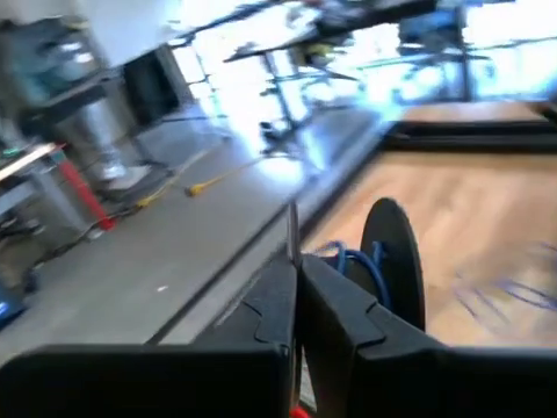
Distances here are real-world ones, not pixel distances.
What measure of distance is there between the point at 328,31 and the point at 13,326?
8.720 ft

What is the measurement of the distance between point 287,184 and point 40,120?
6.821 ft

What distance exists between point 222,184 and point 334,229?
250.4 centimetres

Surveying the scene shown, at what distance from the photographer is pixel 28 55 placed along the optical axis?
9.442 ft

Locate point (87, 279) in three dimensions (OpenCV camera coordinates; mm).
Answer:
(-1292, 475, 2448)

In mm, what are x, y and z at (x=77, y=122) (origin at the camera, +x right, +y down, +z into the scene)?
(-1871, -804, 3365)

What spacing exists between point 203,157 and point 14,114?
164.3 cm

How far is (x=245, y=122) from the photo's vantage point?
4.075 metres

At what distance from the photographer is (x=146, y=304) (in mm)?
2001

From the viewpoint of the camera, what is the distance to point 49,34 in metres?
2.925

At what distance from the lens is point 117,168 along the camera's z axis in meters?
3.532

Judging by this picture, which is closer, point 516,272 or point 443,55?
point 516,272

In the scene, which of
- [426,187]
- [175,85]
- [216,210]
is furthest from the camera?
[175,85]

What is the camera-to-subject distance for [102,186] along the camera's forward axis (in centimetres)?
344.5

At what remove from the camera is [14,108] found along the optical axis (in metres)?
2.999

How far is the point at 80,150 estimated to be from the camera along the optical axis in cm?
338.5

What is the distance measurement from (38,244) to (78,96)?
4.185 feet

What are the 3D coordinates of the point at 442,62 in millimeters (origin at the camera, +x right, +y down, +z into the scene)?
(1342, -1206, 3165)

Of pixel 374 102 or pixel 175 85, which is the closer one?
pixel 374 102

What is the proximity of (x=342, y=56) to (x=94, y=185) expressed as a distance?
8.528 feet

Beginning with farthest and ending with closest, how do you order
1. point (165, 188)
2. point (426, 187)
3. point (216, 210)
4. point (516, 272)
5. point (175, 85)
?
point (175, 85) → point (165, 188) → point (216, 210) → point (426, 187) → point (516, 272)

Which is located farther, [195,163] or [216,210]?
[195,163]

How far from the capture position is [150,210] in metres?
3.064
